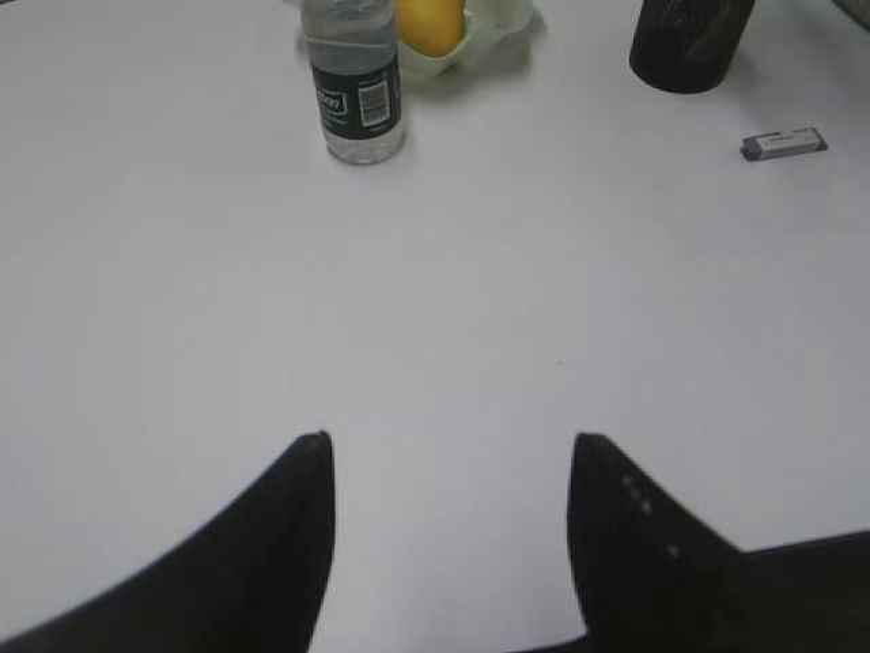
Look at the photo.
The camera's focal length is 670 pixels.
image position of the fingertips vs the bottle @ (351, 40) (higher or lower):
Lower.
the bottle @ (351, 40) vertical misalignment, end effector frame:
0.080 m up.
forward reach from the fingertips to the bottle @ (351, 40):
0.322 m.
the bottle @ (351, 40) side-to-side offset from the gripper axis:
0.056 m left.
